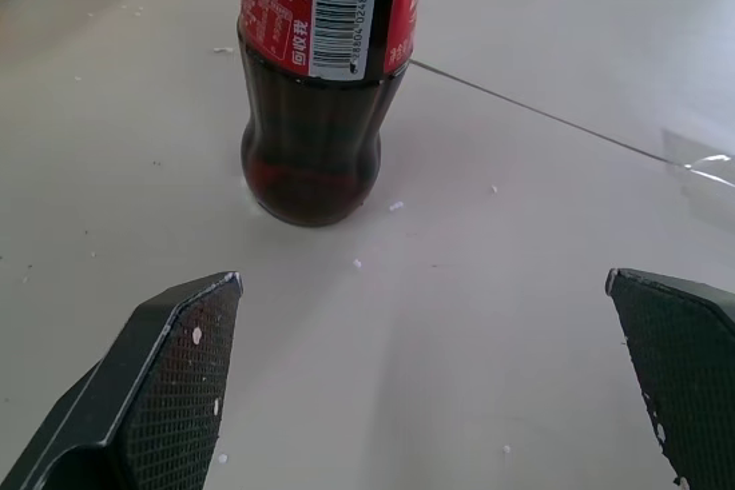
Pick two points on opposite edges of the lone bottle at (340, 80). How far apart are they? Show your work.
Real size ≈ 5.0 cm
Edge pixels: (243, 68), (397, 88)
Apparent size = sqrt((397 - 243)^2 + (88 - 68)^2) = 155 px
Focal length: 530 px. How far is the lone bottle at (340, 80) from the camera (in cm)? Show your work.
Depth = focal length * real size / apparent size = 530 * 5.0 / 155 = 17.1 cm
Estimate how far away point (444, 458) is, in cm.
18.5
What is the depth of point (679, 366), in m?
0.079
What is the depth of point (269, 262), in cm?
21.7
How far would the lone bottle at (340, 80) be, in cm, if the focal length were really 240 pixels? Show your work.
Depth = focal length * real size / apparent size = 240 * 5.0 / 155 = 7.7 cm
